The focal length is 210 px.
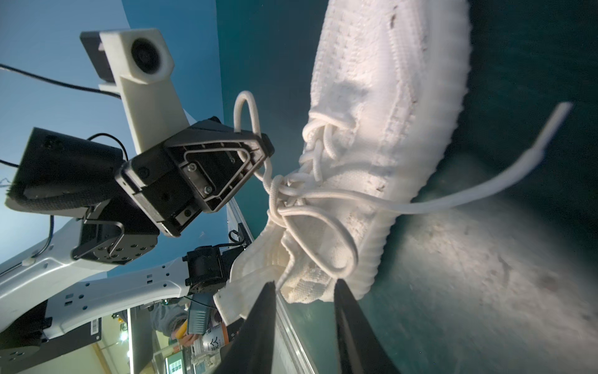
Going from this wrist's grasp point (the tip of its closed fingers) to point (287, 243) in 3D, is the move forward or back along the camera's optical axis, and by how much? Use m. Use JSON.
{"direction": "forward", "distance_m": 0.037}

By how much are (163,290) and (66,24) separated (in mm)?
576

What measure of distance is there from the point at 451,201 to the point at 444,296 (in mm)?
55

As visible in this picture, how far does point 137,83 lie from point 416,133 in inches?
6.85

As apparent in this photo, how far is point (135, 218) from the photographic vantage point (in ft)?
0.76

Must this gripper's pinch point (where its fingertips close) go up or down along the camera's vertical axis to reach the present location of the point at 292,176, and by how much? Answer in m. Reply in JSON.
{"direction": "up", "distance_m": 0.047}

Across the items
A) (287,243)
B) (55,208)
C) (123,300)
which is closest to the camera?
(287,243)

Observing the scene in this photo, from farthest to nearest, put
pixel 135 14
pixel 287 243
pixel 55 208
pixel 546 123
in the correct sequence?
pixel 135 14, pixel 55 208, pixel 287 243, pixel 546 123

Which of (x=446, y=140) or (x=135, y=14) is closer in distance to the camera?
(x=446, y=140)

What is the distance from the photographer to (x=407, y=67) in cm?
9.6

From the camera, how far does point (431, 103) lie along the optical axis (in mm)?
97

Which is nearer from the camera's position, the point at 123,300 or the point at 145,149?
the point at 145,149

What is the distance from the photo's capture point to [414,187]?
11.6cm

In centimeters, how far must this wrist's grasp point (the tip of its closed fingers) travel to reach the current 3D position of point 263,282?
7.6

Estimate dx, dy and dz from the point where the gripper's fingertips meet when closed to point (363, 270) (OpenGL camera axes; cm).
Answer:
(4.4, -1.5, -5.3)

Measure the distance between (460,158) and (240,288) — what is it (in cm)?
15.7

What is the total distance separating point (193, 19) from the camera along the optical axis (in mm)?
540

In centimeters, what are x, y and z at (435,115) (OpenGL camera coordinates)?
(6.3, 2.5, -9.9)

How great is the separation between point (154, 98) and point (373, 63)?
14.6 centimetres

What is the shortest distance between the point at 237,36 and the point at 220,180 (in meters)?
0.36

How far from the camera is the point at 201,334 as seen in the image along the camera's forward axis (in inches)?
29.08

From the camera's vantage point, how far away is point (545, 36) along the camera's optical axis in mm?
76

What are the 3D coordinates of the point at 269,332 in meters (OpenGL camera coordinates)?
(-0.013, -0.060, -0.083)

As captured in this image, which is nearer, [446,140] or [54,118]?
[446,140]

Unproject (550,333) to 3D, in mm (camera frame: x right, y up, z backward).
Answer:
(99, -61, -84)

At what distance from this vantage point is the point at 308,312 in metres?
0.28

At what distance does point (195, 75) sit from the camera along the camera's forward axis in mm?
589
